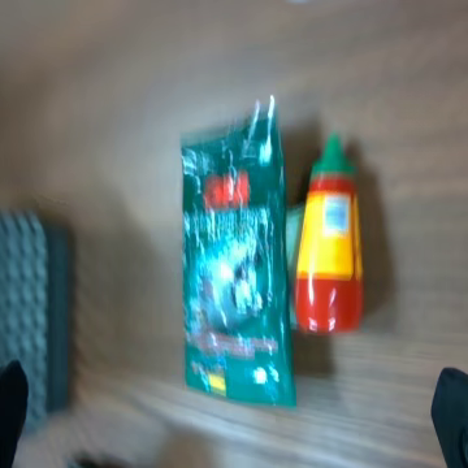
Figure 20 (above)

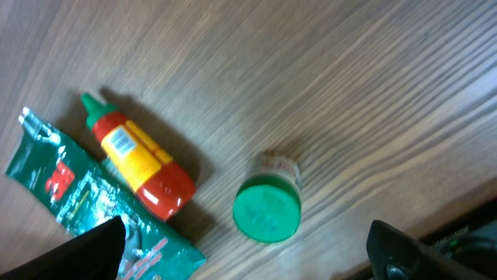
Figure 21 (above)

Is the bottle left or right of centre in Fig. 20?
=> right
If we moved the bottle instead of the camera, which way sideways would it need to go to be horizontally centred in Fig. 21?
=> right
